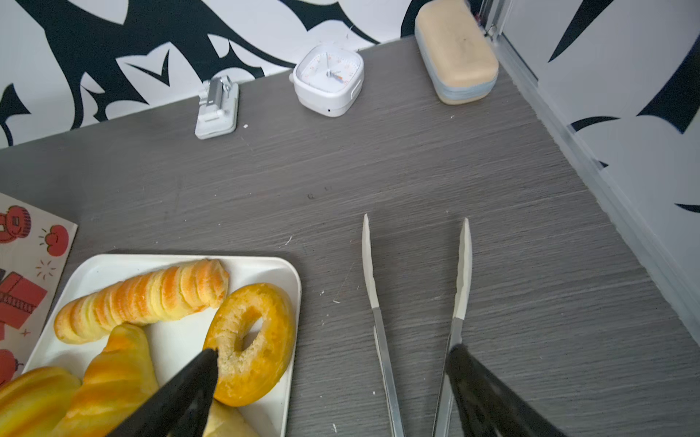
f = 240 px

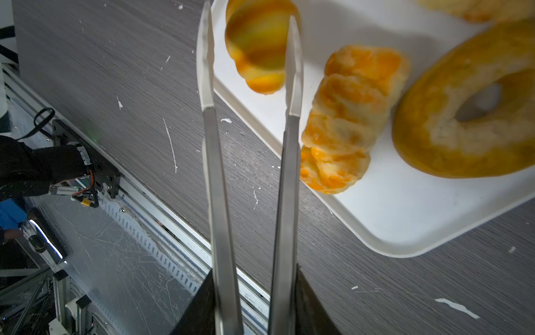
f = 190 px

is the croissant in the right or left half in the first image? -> left
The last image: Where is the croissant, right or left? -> right
